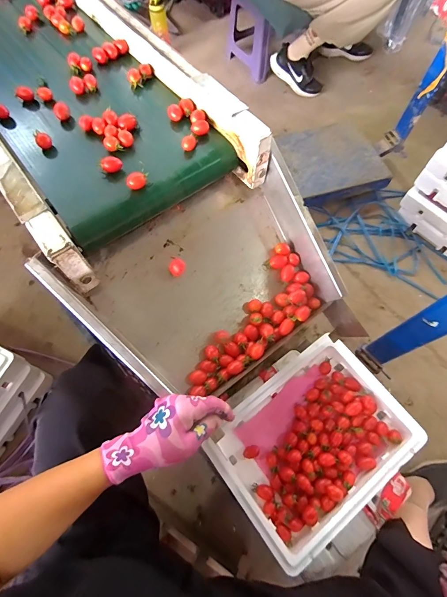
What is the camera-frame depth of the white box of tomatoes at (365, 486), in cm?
60.6
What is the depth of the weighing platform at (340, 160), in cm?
112.2
